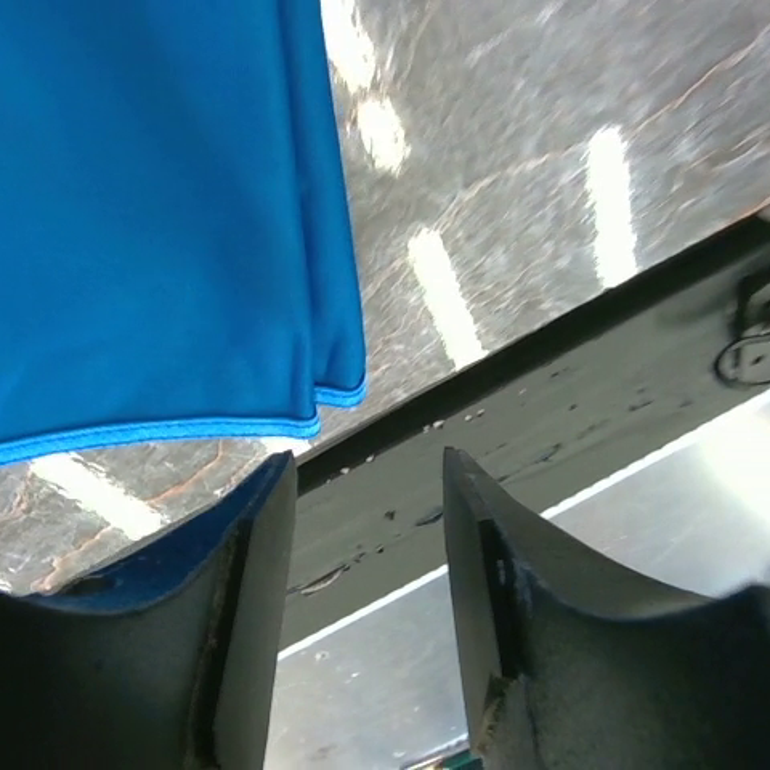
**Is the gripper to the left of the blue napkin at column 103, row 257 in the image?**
No

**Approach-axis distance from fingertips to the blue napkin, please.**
Approximately 5.1 cm.

